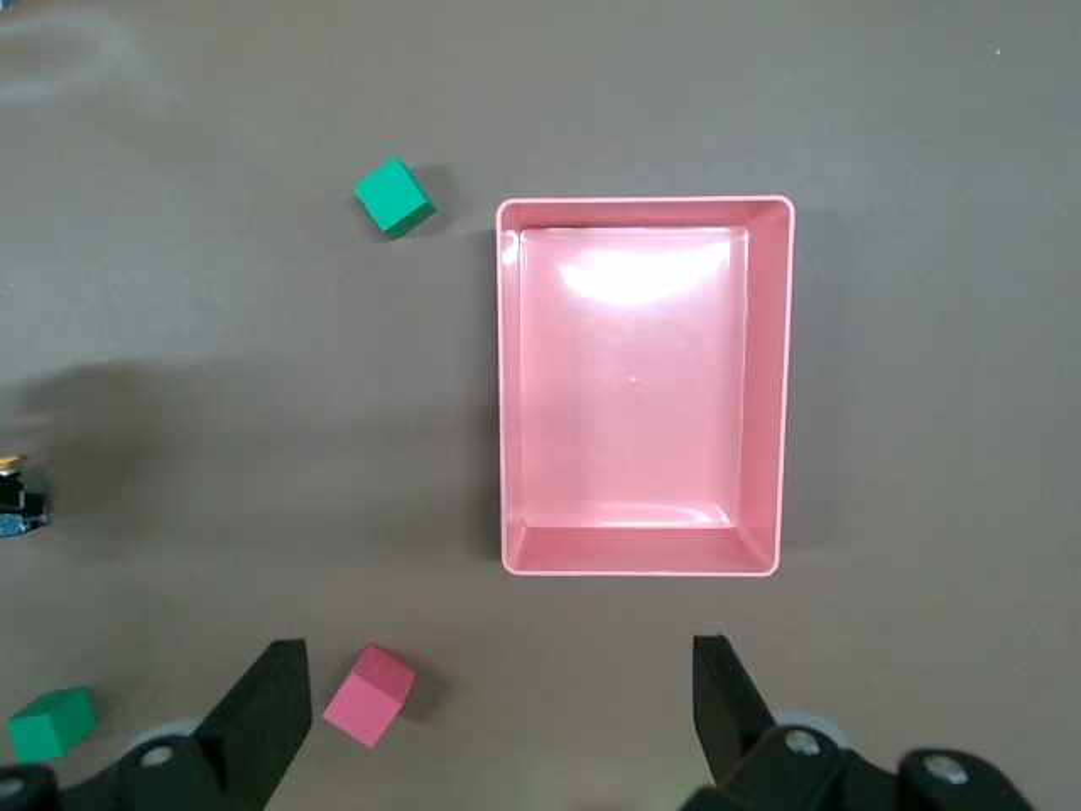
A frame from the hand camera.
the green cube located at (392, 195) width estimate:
52 mm.
